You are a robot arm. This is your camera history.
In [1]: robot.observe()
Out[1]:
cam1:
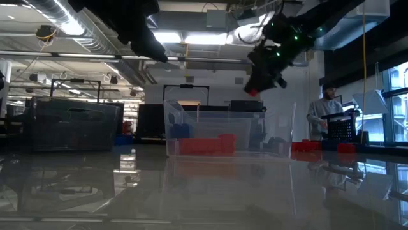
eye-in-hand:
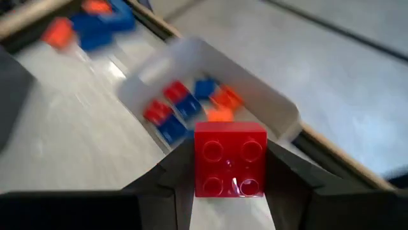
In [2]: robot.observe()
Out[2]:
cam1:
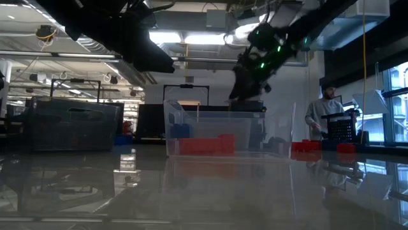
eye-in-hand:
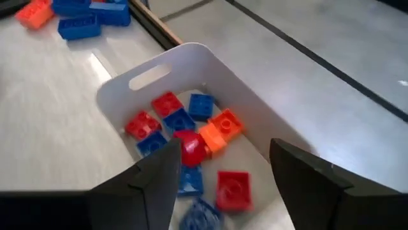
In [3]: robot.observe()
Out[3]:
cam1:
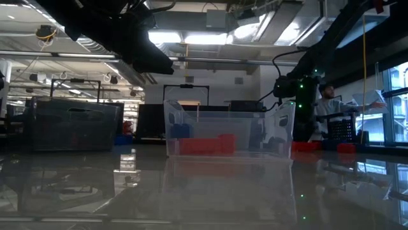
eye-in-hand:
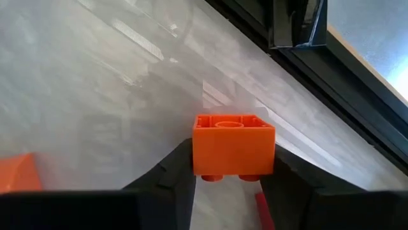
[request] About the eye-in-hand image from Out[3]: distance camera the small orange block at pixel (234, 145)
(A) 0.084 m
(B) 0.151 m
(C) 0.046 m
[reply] A
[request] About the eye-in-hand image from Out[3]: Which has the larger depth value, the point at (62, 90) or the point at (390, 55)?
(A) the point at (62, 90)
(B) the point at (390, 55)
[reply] B
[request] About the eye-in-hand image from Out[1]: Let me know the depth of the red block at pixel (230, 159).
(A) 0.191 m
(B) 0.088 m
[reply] B
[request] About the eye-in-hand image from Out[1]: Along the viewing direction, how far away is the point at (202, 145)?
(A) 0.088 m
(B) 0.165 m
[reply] A
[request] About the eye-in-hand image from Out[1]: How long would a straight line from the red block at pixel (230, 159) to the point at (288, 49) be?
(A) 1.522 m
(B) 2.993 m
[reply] A
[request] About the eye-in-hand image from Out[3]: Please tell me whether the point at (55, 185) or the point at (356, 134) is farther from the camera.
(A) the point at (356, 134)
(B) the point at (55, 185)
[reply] A
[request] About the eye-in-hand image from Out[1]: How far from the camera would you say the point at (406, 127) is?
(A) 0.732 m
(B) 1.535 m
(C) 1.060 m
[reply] C
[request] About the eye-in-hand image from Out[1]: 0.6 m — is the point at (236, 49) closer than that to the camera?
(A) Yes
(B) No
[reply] B
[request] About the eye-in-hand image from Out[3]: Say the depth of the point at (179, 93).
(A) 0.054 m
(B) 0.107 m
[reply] B
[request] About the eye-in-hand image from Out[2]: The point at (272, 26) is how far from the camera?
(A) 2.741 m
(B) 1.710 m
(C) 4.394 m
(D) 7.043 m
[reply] B
